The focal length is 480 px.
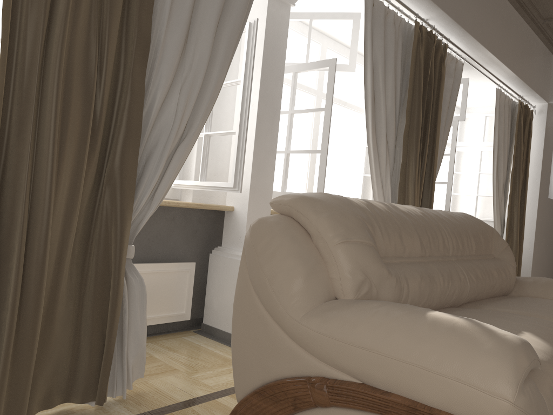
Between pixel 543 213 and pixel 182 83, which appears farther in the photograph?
pixel 543 213

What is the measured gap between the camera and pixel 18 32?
59.6 inches

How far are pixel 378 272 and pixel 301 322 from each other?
332 millimetres

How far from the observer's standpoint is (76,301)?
1.79 meters

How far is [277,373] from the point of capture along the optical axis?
158 cm

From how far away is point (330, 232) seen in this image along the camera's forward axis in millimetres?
1662

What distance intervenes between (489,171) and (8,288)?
5.60 metres

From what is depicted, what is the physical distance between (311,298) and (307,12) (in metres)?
2.49

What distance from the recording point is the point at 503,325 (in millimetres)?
1723

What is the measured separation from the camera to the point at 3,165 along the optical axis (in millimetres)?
1522

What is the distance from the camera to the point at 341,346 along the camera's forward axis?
1406 millimetres

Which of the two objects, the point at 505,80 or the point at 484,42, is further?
the point at 505,80

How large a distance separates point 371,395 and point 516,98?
4752 millimetres

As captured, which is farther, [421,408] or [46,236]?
[46,236]

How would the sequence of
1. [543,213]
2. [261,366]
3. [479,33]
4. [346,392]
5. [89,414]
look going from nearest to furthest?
1. [346,392]
2. [261,366]
3. [89,414]
4. [479,33]
5. [543,213]

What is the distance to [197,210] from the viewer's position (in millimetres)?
3029

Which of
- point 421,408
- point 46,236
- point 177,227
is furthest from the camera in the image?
point 177,227

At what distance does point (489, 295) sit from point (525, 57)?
3.27m

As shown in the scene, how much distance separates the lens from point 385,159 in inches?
127

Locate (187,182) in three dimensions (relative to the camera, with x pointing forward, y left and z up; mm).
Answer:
(2825, 527, 145)

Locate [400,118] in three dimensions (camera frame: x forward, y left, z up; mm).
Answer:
(3415, -888, 637)

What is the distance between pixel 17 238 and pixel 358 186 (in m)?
3.45

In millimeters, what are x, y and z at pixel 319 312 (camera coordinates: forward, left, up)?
(1519, -138, -331)
